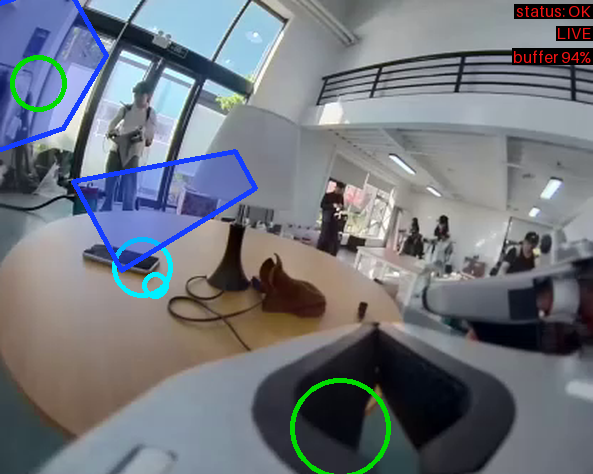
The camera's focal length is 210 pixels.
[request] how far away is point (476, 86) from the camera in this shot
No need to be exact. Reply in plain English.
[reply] It's roughly 1.7 m from the lens.
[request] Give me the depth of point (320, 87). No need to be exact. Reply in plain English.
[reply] The depth is 4.0 m.
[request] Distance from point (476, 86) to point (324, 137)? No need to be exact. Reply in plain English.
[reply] Estimated: 3.3 m.
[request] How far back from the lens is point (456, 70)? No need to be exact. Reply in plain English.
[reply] It's 1.8 m away.
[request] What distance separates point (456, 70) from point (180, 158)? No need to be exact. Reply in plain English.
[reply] They're about 4.4 m apart.
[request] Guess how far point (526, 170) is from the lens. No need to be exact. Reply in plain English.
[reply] Maybe 2.0 m.
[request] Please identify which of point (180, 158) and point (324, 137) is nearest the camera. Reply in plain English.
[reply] point (180, 158)
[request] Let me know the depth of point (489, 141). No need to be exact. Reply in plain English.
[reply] Looks like 2.0 m.
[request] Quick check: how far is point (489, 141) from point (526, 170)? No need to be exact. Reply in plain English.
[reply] About 1.0 m apart.
